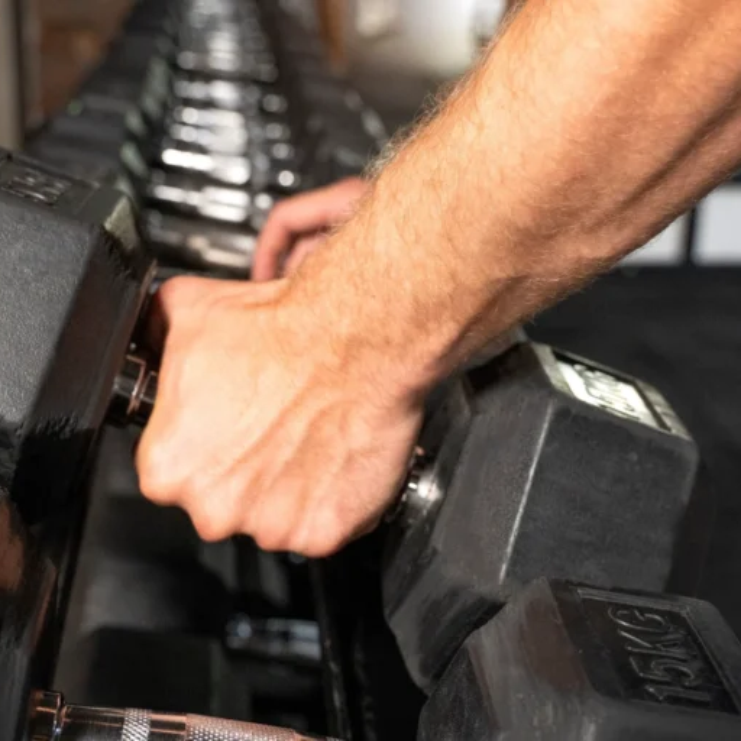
How far into the scene is the black rubber dumbbell at pixel [58, 359], counting from the camera, in cm? Just the number. Answer: 59.9
At what distance from the camera does the dumbbell handle at pixel [133, 392] appear, in cm? Just the number. Answer: 64.7
